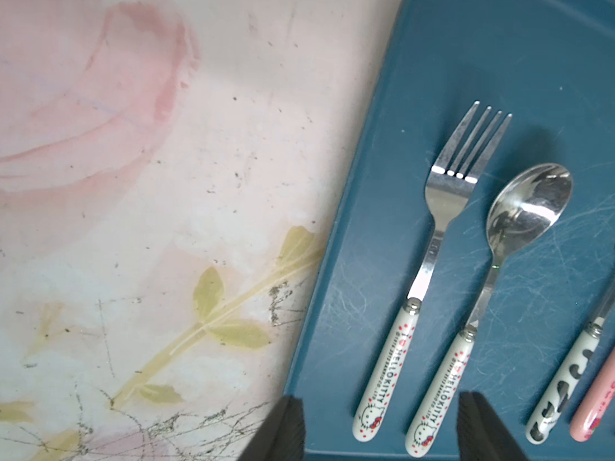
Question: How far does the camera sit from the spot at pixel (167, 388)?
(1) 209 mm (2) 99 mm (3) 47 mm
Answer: (1) 209 mm

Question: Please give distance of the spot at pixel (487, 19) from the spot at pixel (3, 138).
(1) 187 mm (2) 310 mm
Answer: (1) 187 mm

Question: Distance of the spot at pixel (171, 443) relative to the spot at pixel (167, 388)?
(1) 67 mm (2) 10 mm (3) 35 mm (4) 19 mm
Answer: (3) 35 mm

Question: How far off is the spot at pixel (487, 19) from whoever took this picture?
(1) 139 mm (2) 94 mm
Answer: (1) 139 mm

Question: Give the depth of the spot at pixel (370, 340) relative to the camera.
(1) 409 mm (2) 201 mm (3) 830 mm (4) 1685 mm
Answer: (2) 201 mm

